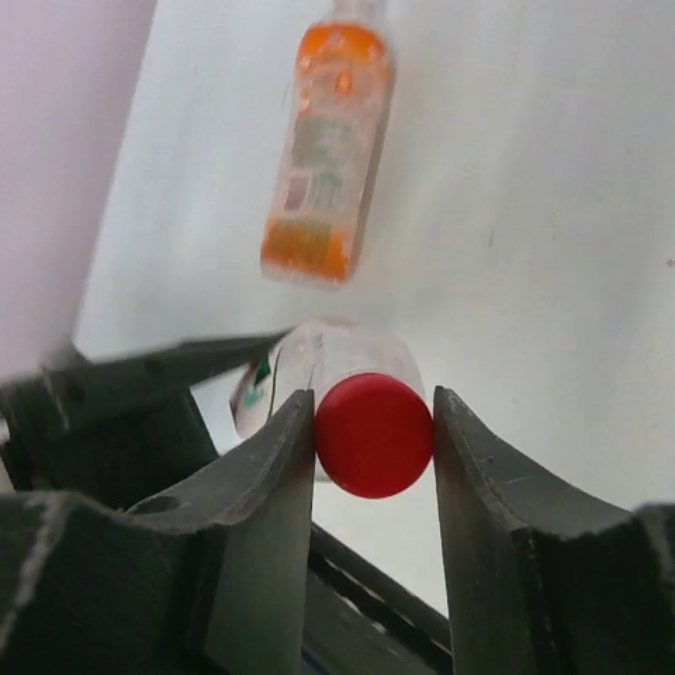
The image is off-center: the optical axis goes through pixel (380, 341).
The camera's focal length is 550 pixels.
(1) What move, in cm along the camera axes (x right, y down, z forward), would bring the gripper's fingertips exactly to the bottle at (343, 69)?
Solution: [-2.3, -19.7, 21.3]
